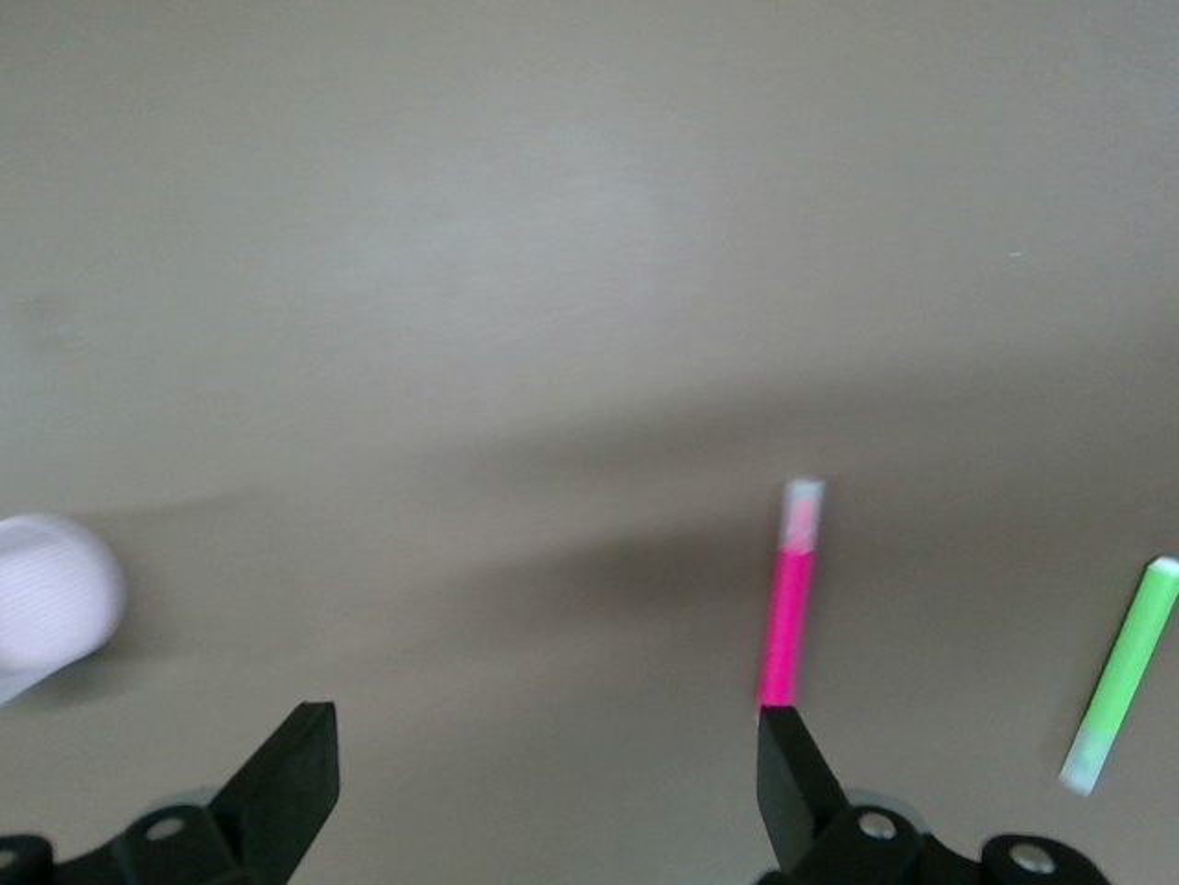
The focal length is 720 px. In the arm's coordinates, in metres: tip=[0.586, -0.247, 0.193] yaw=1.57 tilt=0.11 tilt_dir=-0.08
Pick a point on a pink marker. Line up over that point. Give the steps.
Pink marker: at (804, 493)
Spot straight below the gripper: (577, 495)
Error right in the picture ≈ 0.113 m
Error up in the picture ≈ 0.000 m
Picture right, in the arm's axes = (cos(yaw), sin(yaw)) = (cos(1.57), sin(1.57)) = (0.001, 1.000)
Picture up, in the arm's axes = (-sin(yaw), cos(yaw)) = (-1.000, 0.001)
Move = error right × picture right + error up × picture up = 0.113 × (0.001, 1.000) + 0.000 × (-1.000, 0.001) = (0.000, 0.113) m
Target = tip + move = (0.586, -0.247) + (0.000, 0.113) = (0.586, -0.134) m
Length of the move = √(0.000² + 0.113²) = 0.113 m
Lined up to begin with (within 0.02 m)? 0.113 ≥ 0.02, so no
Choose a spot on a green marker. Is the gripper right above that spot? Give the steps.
Green marker: at (1124, 668)
Spot straight below the gripper: (577, 495)
Error right in the picture ≈ 0.286 m
Error up in the picture ≈ -0.100 m
Picture right, in the arm's axes = (cos(yaw), sin(yaw)) = (cos(1.57), sin(1.57)) = (0.001, 1.000)
Picture up, in the arm's axes = (-sin(yaw), cos(yaw)) = (-1.000, 0.001)
Move = error right × picture right + error up × picture up = 0.286 × (0.001, 1.000) + (-0.100) × (-1.000, 0.001) = (0.100, 0.286) m
Target = tip + move = (0.586, -0.247) + (0.100, 0.286) = (0.686, 0.039) m
Length of the move = √(0.100² + 0.286²) = 0.303 m
Lined up (within 0.02 m)? 0.303 ≥ 0.02, so no
